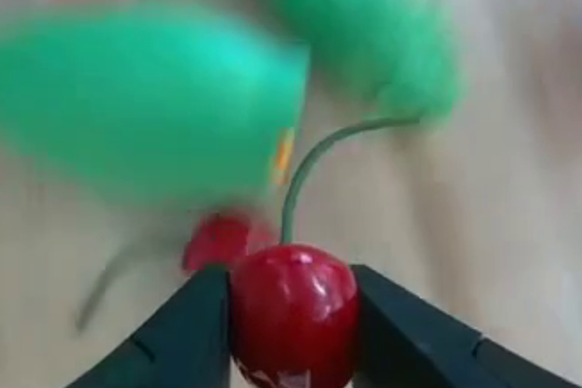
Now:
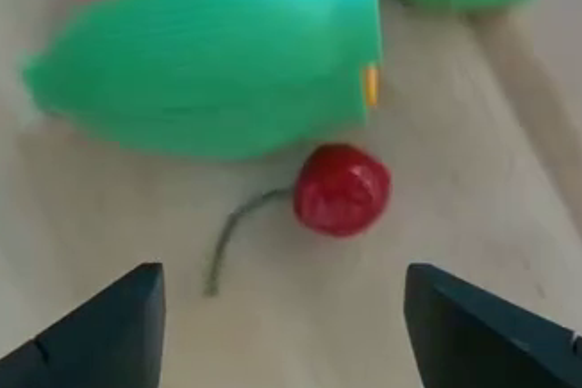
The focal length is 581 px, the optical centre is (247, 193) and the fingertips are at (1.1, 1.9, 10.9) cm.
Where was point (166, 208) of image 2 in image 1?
[54, 233]
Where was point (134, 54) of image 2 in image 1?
[55, 76]
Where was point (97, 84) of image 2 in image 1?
[10, 97]
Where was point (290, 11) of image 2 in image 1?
[222, 67]
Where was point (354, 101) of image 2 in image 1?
[264, 162]
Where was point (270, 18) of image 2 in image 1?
[198, 72]
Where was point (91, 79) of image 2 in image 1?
[10, 89]
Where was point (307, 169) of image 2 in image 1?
[204, 227]
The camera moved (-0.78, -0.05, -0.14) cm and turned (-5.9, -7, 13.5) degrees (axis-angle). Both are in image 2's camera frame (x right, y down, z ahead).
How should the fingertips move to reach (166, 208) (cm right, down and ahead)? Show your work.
Same point in image 1: (54, 233)
Lens distortion: small
Without the rotation = (54, 233) rotated by (5.9, 7, -13.5) degrees = (137, 207)
Parallax in x = 137 - 166 = -29 px
Pixels from centre = 137 - 247 = -110 px
Depth = (focal length * move right - pixels from centre * move ahead) / parallax = (581 * (-0.78) - (-110) * (-0.14)) / (-29) = (-453.18 - 15.4) / (-29) = -468.58 / (-29) = 16.2 cm
Right of the camera = (x - centre x) * depth / focal length = (166 - 247) * 16.2 / 581 = -2.3 cm
Down from the camera = (y - centre y) * depth / focal length = (208 - 193) * 16.2 / 581 = 0.4 cm
From the fingertips = (right, down, depth) - fingertips = (-2.3, 0.4, 16.2) - (1.1, 1.9, 10.9) = (-3.4, -1.5, 5.3) cm
Is that point where the fingertips would close? no
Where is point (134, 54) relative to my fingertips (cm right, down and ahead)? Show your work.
Same point in image 1: (55, 76)
Lens distortion: small
Without the rotation = (55, 76) rotated by (5.9, 7, -13.5) degrees = (99, 58)
Parallax in x = 99 - 134 = -35 px
Pixels from centre = 99 - 247 = -148 px
Depth = (focal length * move right - pixels from centre * move ahead) / parallax = (581 * (-0.78) - (-148) * (-0.14)) / (-35) = (-453.18 - 20.72) / (-35) = -473.9 / (-35) = 13.5 cm
Right of the camera = (x - centre x) * depth / focal length = (134 - 247) * 13.5 / 581 = -2.6 cm
Down from the camera = (y - centre y) * depth / focal length = (54 - 193) * 13.5 / 581 = -3.2 cm
From the fingertips = (right, down, depth) - fingertips = (-2.6, -3.2, 13.5) - (1.1, 1.9, 10.9) = (-3.7, -5.1, 2.6) cm
Is that point where the fingertips would close? no
